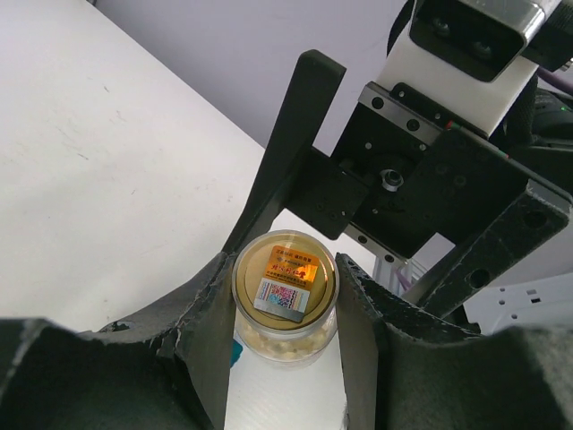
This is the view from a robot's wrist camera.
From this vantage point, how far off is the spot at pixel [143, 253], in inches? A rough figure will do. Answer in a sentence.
From the viewpoint of this photo, the spot at pixel [143, 253] is 15 inches away.
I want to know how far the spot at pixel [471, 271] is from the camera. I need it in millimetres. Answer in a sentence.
Looking through the camera, the spot at pixel [471, 271] is about 153 millimetres away.
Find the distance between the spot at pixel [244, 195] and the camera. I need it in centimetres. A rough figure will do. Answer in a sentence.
Relative to the camera, the spot at pixel [244, 195] sits at a depth of 53 centimetres.
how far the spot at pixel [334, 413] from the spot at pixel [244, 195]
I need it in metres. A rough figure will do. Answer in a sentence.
The 3D distance between the spot at pixel [334, 413] and the spot at pixel [244, 195] comes to 0.31 metres.
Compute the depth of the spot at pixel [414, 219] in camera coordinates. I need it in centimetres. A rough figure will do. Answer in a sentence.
The distance between the lens and the spot at pixel [414, 219] is 18 centimetres.
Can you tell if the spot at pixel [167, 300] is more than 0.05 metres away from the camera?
yes
